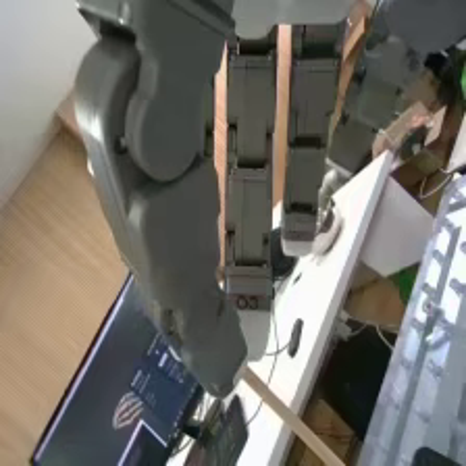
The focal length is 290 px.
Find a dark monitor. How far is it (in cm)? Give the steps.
Location: (119, 385)
Edge pixels: (77, 369), (183, 426)
Apparent size = sqrt((183 - 77)**2 + (426 - 369)**2) = 120 px
Physical size ~ 33.3 cm
Distance from the camera = focal length * physical size / apparent size = 290 * 33.3 / 120 = 80.5 cm
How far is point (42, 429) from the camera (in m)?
2.221
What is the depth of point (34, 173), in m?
2.510
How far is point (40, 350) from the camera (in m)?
2.317
